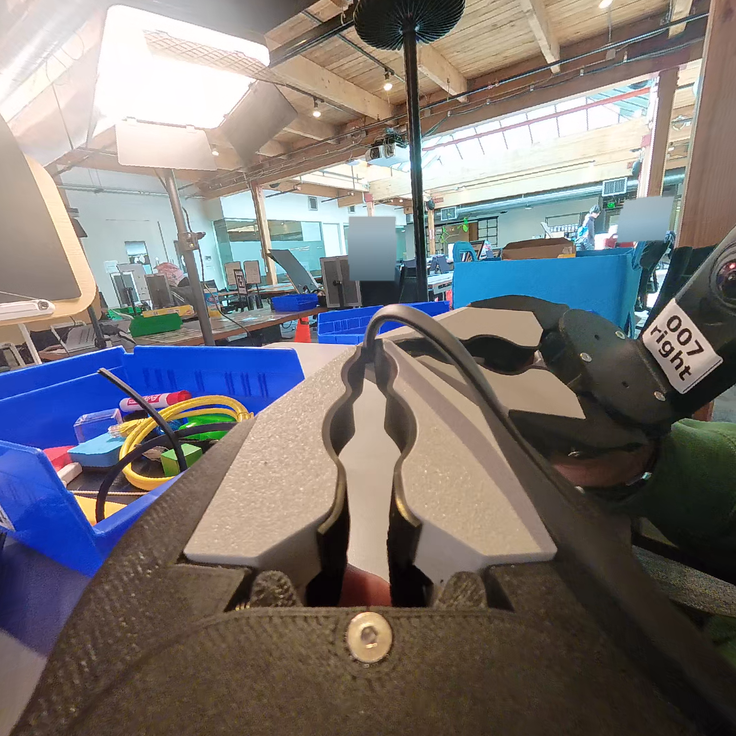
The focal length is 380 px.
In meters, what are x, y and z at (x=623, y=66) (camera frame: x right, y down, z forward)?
(3.031, -3.533, 4.607)

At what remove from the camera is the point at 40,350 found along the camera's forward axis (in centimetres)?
195.5

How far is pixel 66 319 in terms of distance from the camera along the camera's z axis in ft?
6.40

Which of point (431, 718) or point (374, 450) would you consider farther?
point (374, 450)

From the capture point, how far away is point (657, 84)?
14.904 ft

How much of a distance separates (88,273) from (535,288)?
33.32 inches

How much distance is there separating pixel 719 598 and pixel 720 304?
0.34 meters

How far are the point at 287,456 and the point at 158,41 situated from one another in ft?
2.05

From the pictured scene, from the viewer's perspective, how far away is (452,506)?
0.07 metres

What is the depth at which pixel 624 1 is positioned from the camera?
4168 mm

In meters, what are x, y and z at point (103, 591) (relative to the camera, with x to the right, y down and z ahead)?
(-0.042, 0.036, 0.058)

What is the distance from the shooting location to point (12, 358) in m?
1.58

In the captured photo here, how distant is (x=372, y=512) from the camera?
0.27m

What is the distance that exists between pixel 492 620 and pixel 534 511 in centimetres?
2.6

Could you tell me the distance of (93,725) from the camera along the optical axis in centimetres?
4.1

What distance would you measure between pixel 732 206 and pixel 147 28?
1.65 metres

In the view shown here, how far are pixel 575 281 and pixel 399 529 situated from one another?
87.9 centimetres

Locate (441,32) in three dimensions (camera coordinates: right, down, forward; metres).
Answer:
(0.287, -1.294, 1.524)

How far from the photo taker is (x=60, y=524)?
20.8 cm
